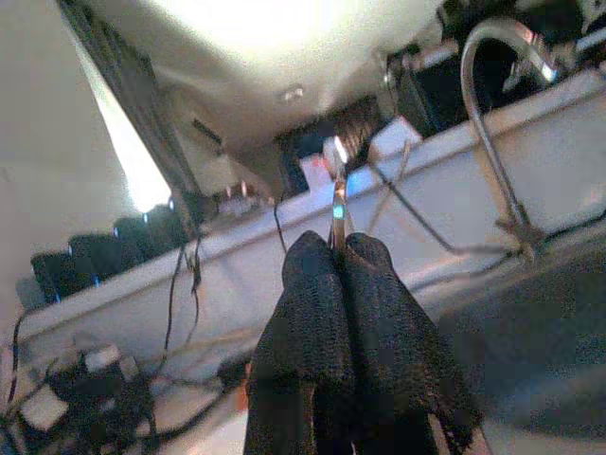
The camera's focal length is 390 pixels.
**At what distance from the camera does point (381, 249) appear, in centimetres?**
About 9.1 centimetres.

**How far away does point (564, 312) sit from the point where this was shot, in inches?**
Roughly 21.0 inches.

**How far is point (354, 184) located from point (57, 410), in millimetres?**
Around 552 millimetres, point to point.

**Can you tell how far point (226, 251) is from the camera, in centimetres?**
I'd estimate 65.1 centimetres.

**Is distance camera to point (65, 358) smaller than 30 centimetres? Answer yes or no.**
no

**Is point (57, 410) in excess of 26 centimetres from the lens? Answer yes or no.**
yes

